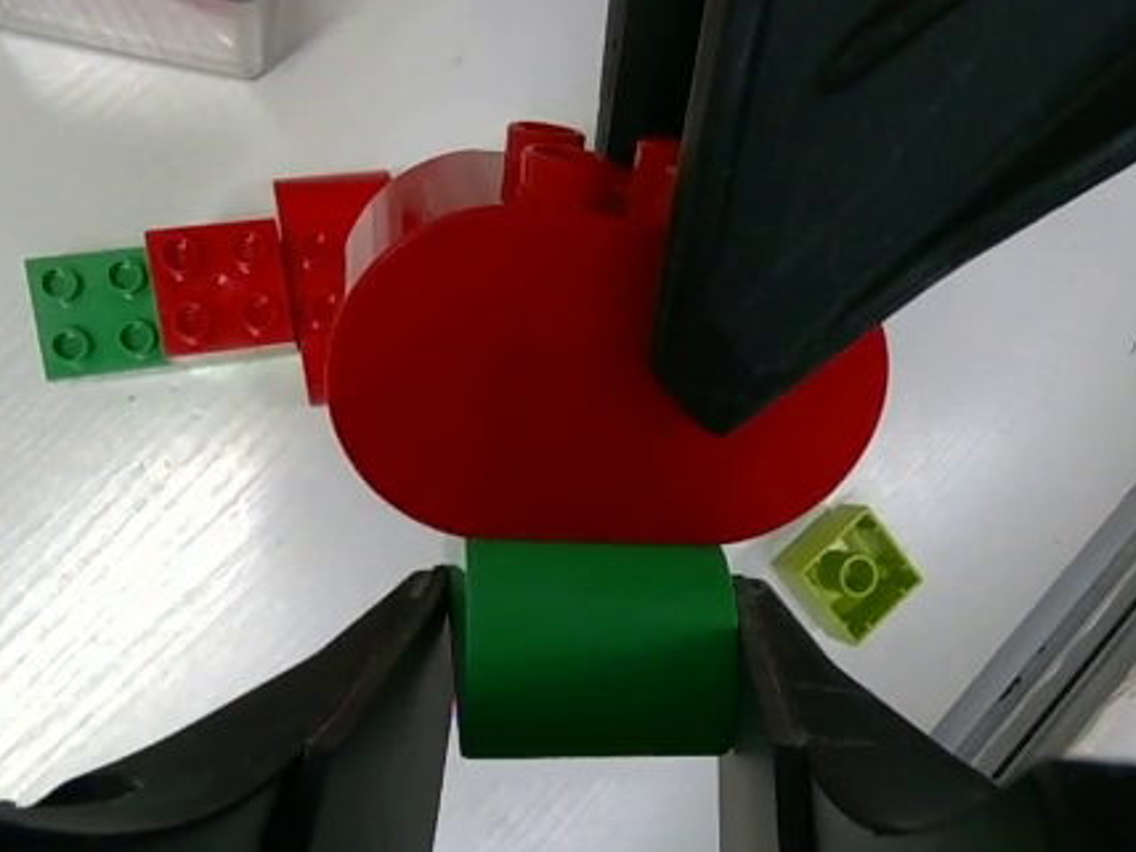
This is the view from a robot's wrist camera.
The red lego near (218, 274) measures 3.1 cm across.
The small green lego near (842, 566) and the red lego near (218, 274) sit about 19.8 cm from each other.
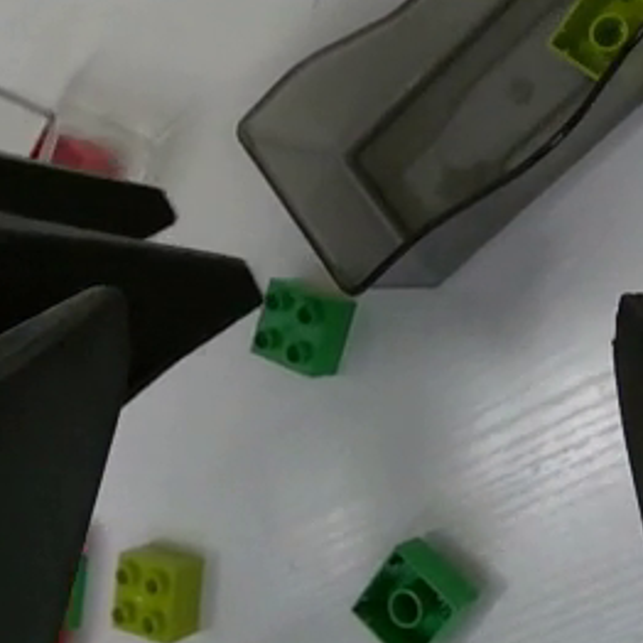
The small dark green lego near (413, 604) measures 3.8 cm across.
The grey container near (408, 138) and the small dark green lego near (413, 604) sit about 17.6 cm from each other.
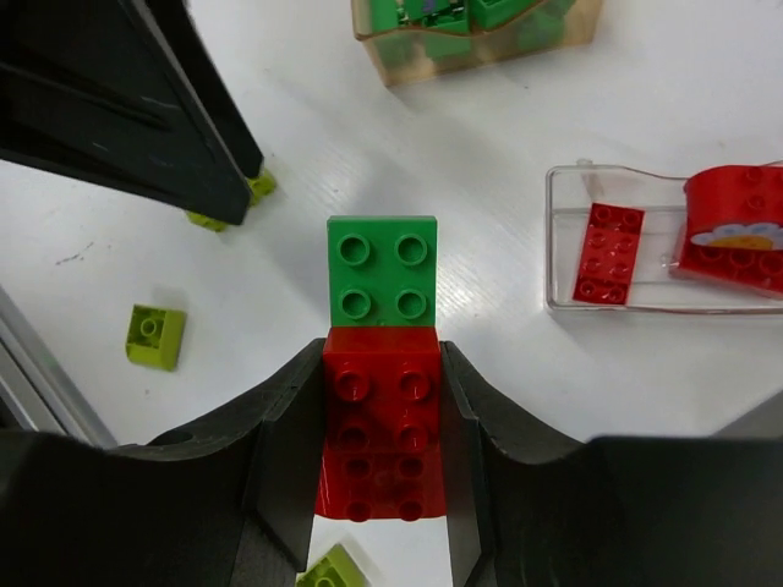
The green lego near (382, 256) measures 3.0 cm across.
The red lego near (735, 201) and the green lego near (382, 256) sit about 20.9 cm from each other.
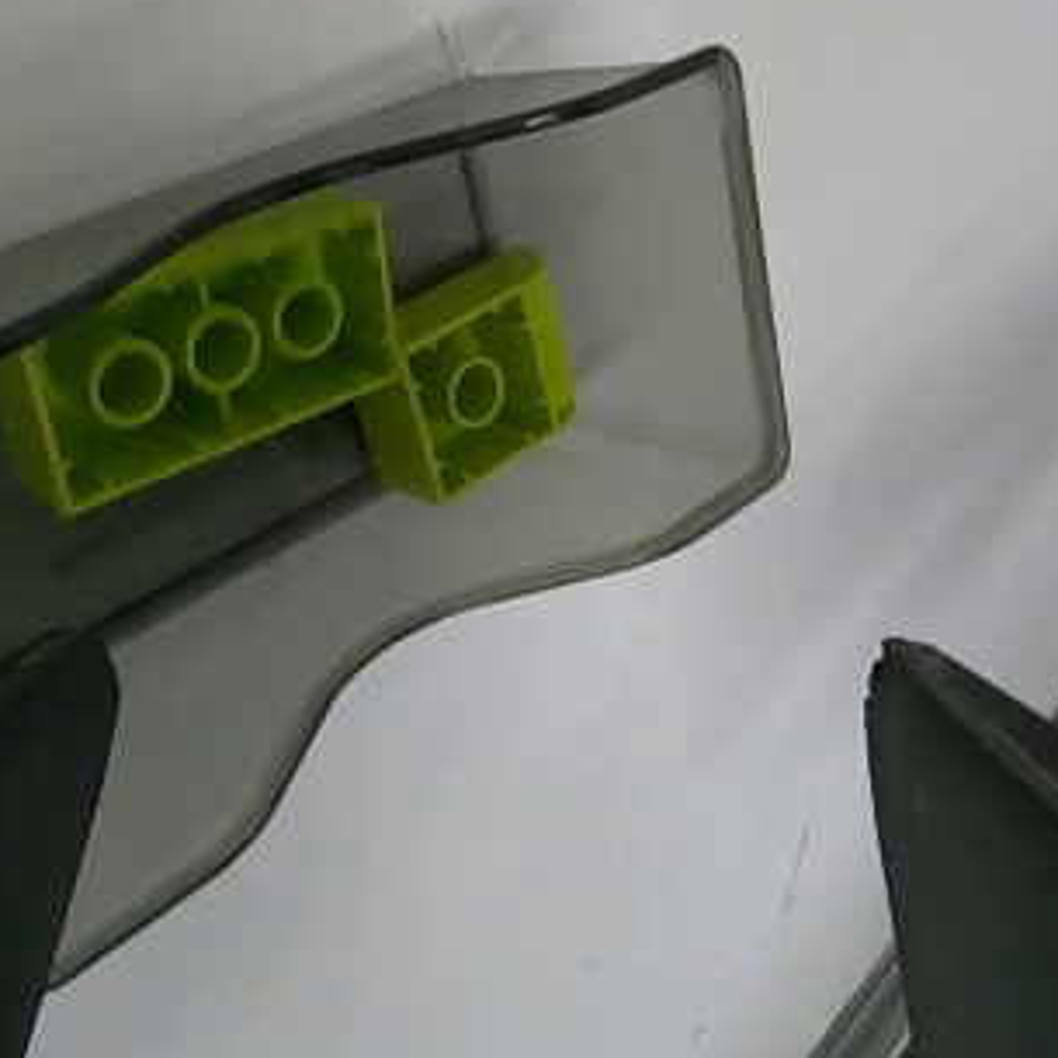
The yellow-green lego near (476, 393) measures 4.3 cm across.
